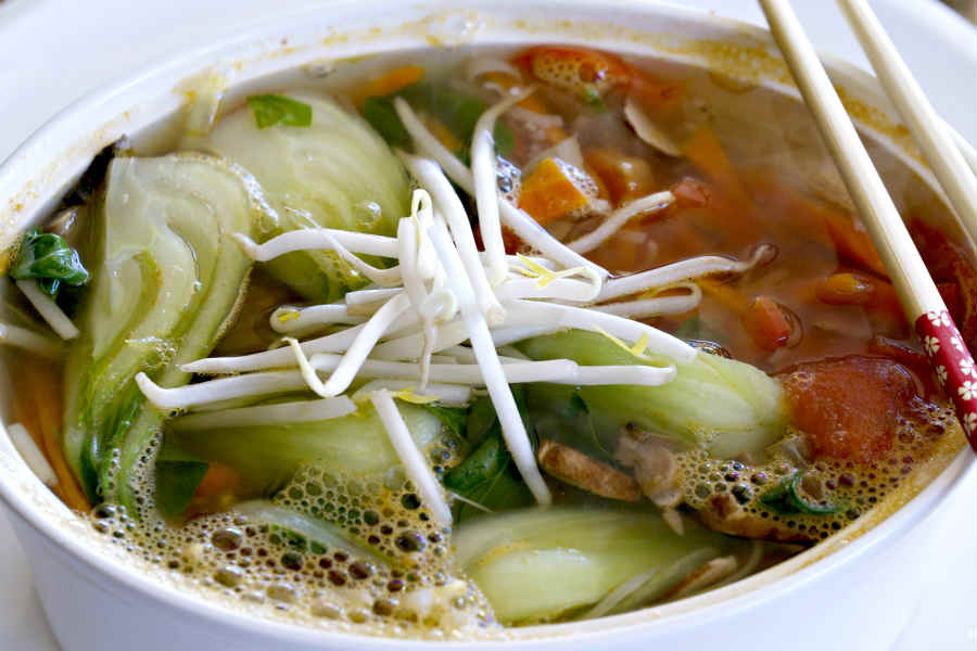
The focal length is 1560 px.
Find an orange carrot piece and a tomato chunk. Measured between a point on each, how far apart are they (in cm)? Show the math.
Orange carrot piece: at (48, 426), depth ~ 32.0 cm
Tomato chunk: at (848, 405), depth ~ 32.4 cm
Difference across the image ~ 16.5 cm
Depth difference = 32.4 - 32.0 = 0.4 cm
Total distance = sqrt(difference across the image**2 + depth difference**2) = sqrt(16.5**2 + 0.4**2) = 16.5 cm
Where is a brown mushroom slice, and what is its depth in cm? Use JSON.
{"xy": [749, 522], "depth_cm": 30.9}
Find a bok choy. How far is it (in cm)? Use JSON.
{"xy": [149, 305], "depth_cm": 32.9}
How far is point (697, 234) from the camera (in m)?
0.36
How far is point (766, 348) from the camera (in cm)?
33.9
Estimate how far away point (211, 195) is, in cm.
35.0
